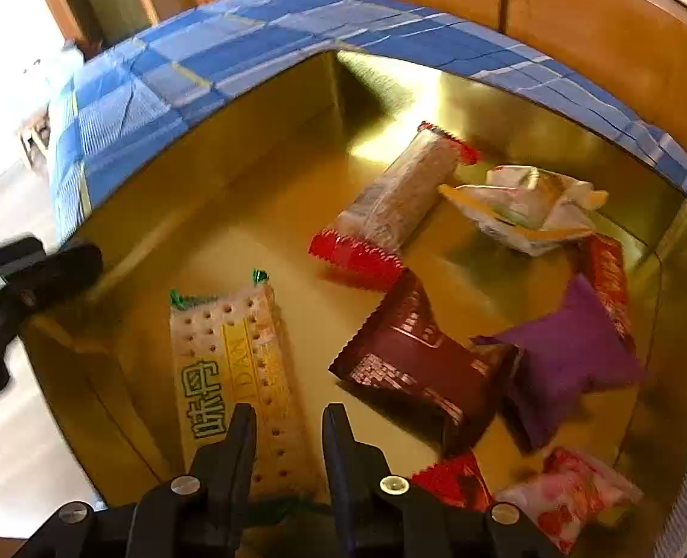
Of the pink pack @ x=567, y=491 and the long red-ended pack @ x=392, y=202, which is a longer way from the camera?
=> long red-ended pack
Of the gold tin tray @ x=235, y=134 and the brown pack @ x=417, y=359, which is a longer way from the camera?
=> gold tin tray
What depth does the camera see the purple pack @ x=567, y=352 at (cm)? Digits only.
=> 12.2
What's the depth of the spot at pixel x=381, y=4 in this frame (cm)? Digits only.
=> 48.0
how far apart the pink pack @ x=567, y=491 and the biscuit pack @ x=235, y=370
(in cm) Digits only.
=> 13.3
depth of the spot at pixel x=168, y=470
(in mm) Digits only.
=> 137
